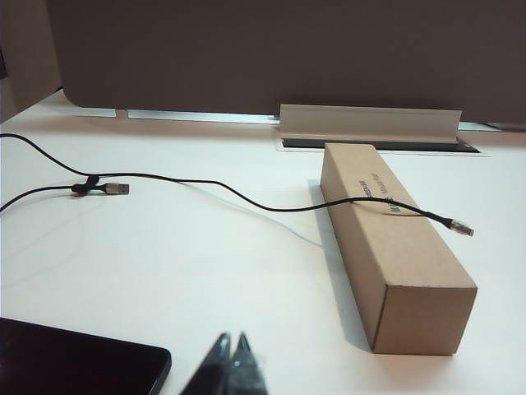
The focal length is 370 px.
[request] In this image, is the cardboard box at pixel (x=394, y=256) less than 0.099m from the tips of the fingers?
[reply] No
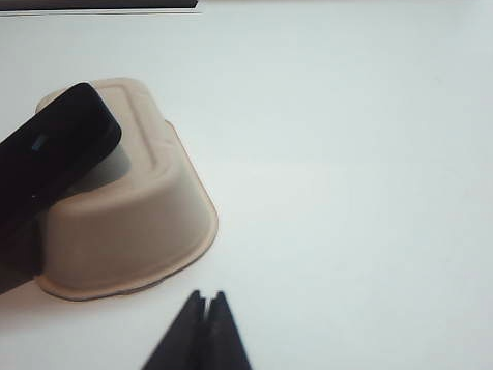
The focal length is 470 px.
[request] In this image, is the upturned beige tray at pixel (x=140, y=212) less than 0.4m from the tips of the fingers?
[reply] Yes
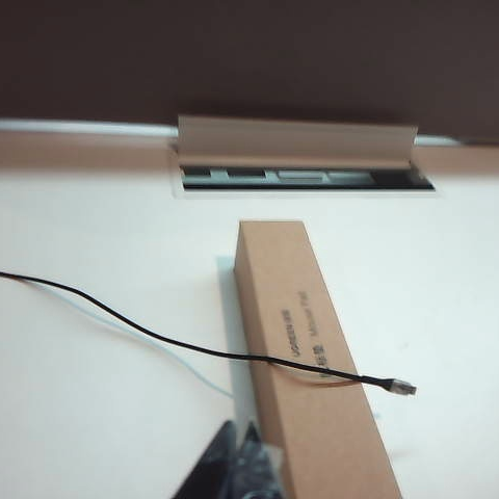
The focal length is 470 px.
[request] In this image, is the cardboard box at pixel (x=310, y=352) less than 0.1m from the tips of the fingers?
[reply] No
